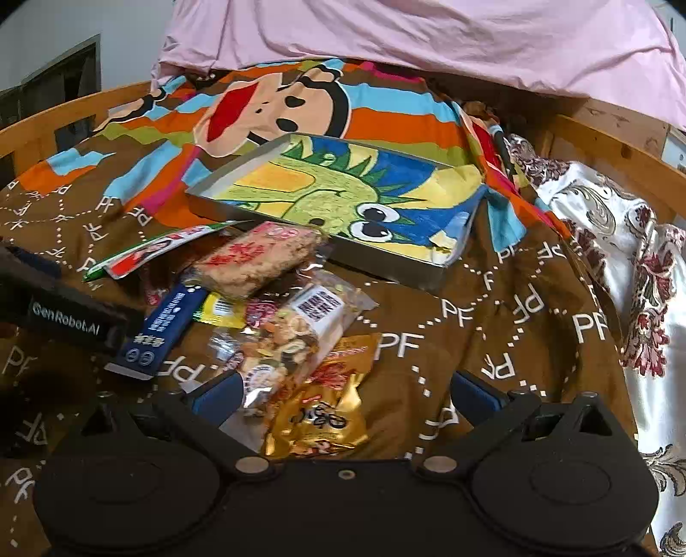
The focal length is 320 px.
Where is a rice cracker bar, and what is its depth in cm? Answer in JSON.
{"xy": [253, 262], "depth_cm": 23.7}
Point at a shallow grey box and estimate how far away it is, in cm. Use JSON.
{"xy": [335, 197], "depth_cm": 41.0}
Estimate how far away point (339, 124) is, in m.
0.541
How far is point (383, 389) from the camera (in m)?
0.180
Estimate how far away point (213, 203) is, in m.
0.352
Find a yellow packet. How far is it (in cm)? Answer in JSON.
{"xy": [223, 311], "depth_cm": 23.8}
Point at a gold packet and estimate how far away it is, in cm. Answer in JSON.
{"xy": [320, 418], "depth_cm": 16.8}
